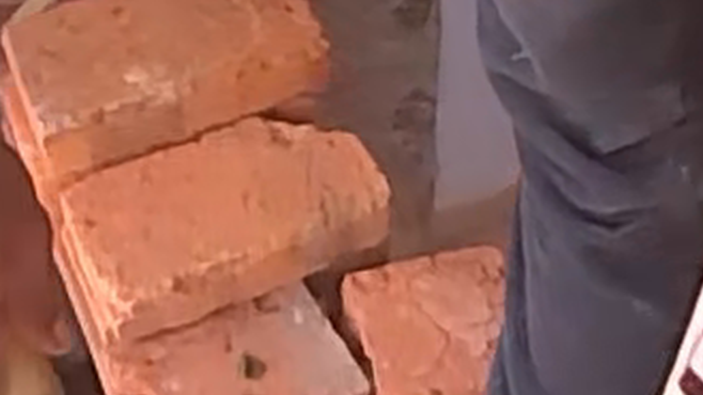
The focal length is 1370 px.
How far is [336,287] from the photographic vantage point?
953 millimetres

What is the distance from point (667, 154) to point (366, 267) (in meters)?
0.41

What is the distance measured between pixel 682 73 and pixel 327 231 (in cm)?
40.2

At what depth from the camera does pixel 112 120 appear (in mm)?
901

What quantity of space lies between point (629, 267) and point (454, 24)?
2.24m

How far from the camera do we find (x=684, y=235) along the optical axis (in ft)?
1.93

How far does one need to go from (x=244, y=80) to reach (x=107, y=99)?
0.303 ft

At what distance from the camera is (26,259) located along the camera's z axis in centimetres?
50.6

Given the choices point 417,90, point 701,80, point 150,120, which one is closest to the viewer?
point 701,80

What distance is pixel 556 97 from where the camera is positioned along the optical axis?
55.4 centimetres

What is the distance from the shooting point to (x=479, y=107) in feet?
9.17

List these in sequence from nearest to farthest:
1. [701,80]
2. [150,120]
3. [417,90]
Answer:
[701,80] → [150,120] → [417,90]

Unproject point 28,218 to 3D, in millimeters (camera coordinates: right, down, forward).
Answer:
(-120, 8, 509)

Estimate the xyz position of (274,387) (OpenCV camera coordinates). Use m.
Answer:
(-0.049, 0.120, 0.873)

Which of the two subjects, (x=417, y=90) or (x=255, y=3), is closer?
(x=255, y=3)

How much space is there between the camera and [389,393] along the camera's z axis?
0.88 metres

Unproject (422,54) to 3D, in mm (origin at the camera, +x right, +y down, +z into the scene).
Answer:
(147, -298, 2831)

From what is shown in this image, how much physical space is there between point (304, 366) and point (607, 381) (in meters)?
0.27

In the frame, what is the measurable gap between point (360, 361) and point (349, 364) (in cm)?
1.5

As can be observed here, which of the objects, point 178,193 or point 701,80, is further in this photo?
point 178,193

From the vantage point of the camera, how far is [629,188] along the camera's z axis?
570mm

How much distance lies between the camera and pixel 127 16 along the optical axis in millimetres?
948

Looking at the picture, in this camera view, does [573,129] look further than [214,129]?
No
